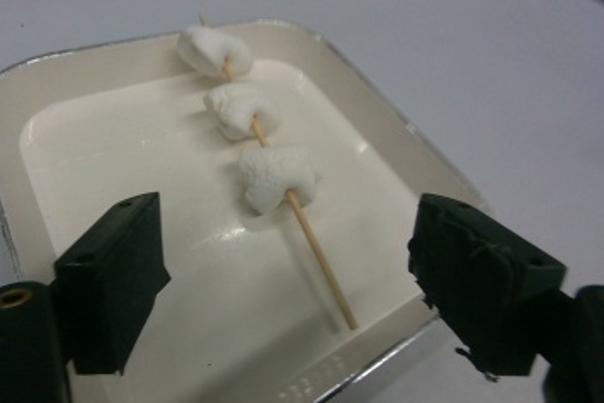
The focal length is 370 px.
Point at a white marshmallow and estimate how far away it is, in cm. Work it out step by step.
Position in the image: (206, 46)
Edges: (177, 41), (250, 65)
Apparent size = sqrt((250 - 177)^2 + (65 - 41)^2) = 77 px
True size: about 3.3 cm
Depth = focal length * true size / apparent size = 370 * 3.3 / 77 = 15.9 cm
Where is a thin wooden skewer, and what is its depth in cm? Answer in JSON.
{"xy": [291, 198], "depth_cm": 13.5}
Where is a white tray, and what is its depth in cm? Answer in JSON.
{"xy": [96, 131], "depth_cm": 14.7}
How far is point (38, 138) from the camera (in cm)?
14.0
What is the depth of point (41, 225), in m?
0.119
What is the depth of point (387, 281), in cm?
13.1
